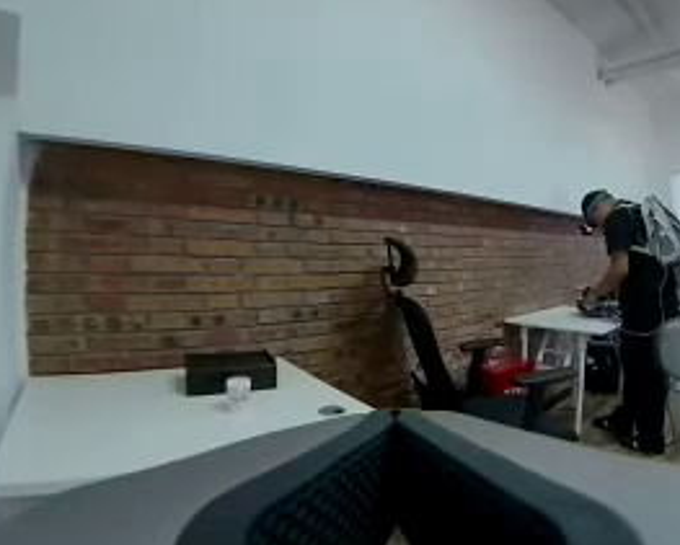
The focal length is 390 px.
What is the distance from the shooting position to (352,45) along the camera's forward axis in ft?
4.429

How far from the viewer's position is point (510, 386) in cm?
186.8

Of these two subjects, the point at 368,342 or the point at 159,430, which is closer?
the point at 159,430

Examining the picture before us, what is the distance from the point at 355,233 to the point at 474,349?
76.0 cm

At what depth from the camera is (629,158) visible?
10.214 feet

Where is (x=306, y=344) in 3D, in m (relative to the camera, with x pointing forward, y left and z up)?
(1.474, 0.127, -0.273)

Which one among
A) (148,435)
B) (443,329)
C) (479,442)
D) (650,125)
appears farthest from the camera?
(650,125)

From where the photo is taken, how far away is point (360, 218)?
5.212ft

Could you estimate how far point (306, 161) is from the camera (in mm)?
1280

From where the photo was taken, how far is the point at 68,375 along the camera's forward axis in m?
1.040

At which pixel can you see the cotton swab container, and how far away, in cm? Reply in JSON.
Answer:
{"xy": [233, 393], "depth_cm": 90.6}

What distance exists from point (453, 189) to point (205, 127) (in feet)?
3.610

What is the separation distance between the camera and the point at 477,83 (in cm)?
177.6

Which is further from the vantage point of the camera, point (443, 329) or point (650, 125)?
point (650, 125)

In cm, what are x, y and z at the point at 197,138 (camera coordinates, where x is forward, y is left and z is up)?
(107.8, 42.3, 38.4)

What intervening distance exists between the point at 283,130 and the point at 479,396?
1447mm

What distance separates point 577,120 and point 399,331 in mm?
2173

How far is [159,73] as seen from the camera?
3.264 feet
